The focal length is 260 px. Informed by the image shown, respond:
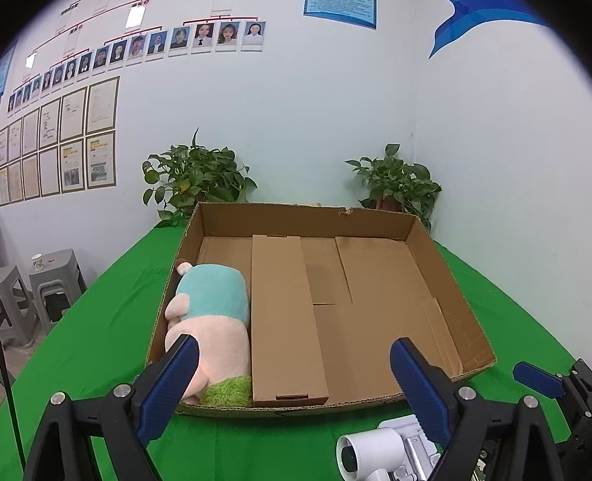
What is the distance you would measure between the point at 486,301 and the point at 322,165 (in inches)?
36.89

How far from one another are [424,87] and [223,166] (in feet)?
3.515

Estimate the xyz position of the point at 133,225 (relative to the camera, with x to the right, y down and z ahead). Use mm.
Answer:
(-887, -103, 1199)

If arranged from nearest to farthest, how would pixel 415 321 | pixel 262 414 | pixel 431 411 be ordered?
pixel 431 411, pixel 262 414, pixel 415 321

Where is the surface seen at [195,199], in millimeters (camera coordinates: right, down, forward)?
(-360, -151, 866)

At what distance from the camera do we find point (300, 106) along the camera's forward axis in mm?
1099

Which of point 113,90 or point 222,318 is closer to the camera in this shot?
point 222,318

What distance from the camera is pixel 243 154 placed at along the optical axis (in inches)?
45.66

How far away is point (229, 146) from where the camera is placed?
113.9 centimetres

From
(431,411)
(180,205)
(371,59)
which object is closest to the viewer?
(431,411)

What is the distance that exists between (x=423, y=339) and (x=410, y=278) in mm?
131

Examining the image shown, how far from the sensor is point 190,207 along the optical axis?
33.08 inches

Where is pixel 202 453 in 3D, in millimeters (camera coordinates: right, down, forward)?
(-100, 222, 187)

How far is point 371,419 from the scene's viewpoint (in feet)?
0.811

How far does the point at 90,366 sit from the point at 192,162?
2.924 feet

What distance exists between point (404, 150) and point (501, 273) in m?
0.823

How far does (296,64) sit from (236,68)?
0.929 ft

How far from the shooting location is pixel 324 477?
175mm

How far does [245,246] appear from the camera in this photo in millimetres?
458

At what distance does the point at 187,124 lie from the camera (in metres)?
1.073

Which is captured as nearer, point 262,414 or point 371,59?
point 262,414

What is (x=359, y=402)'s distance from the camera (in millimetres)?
214
